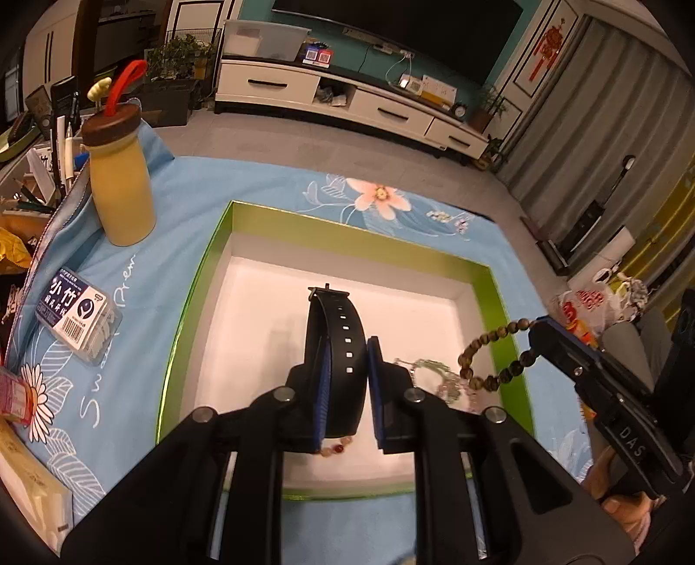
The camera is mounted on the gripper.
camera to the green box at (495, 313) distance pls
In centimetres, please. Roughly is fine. 25 centimetres.
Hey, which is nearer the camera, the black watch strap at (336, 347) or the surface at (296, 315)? The black watch strap at (336, 347).
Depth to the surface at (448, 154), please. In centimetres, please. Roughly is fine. 198 centimetres.
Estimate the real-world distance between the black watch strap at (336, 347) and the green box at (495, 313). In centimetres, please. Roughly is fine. 21 centimetres.
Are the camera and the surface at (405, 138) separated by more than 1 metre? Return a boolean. True
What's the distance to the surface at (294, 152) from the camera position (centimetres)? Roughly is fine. 127 centimetres.
